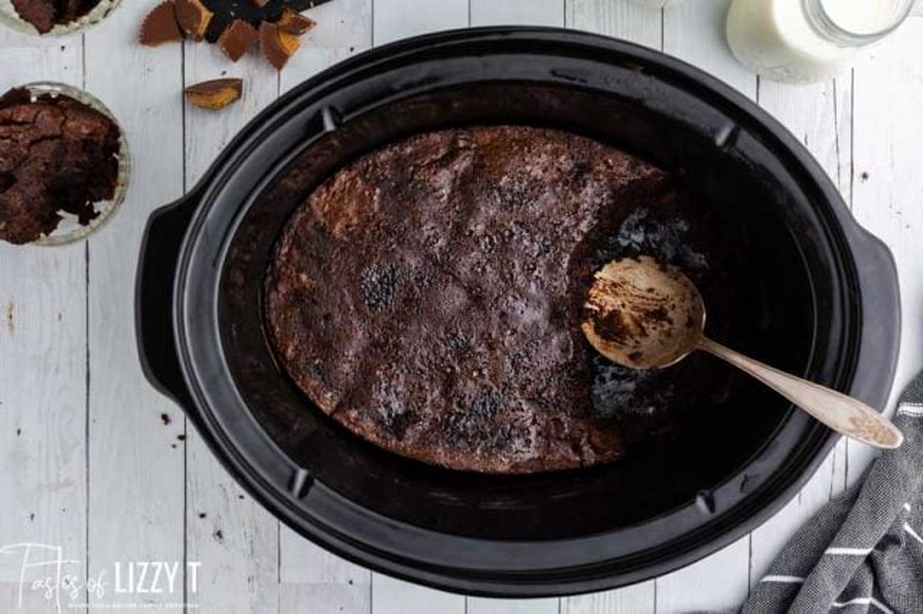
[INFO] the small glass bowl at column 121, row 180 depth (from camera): 89 cm
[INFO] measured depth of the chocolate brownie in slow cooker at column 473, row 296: 86 cm
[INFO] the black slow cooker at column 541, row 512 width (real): 40 cm
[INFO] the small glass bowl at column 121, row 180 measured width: 9 cm
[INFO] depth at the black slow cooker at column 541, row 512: 82 cm
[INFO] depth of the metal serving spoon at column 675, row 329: 83 cm
